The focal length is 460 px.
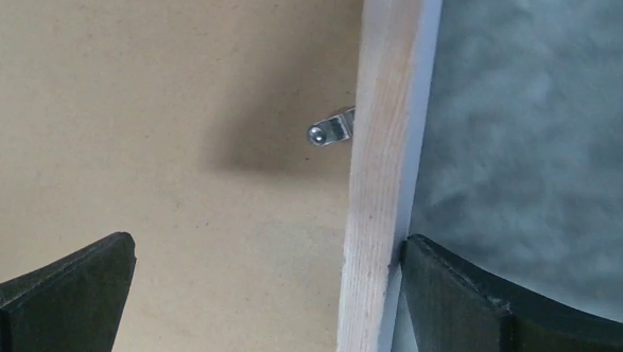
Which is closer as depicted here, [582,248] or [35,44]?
[582,248]

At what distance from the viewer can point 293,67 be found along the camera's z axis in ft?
0.512

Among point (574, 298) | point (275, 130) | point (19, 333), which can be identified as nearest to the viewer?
point (19, 333)

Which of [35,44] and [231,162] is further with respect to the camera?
[35,44]

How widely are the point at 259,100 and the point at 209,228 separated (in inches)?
2.57

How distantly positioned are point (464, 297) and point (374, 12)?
3.16 inches

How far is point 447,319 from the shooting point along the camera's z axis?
10.8cm

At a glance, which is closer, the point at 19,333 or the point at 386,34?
the point at 19,333

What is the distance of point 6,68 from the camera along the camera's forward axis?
22.8cm

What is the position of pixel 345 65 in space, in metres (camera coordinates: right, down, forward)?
(0.010, -0.035, 0.148)

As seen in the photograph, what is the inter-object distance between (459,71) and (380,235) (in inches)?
2.17

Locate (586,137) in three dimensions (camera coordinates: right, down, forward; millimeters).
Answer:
(72, -10, 125)

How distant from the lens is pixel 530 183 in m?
0.135

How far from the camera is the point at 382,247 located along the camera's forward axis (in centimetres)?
15.1

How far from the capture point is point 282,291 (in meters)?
0.191

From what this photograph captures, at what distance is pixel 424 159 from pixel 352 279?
48 millimetres

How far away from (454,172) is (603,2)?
0.056 meters

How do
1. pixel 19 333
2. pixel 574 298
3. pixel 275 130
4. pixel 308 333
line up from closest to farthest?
pixel 19 333 < pixel 574 298 < pixel 275 130 < pixel 308 333

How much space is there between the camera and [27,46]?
215 mm

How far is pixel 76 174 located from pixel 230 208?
0.322 feet

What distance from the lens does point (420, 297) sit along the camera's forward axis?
0.418ft

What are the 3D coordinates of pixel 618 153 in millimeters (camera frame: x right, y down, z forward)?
(79, -6, 123)

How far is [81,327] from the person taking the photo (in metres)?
0.107
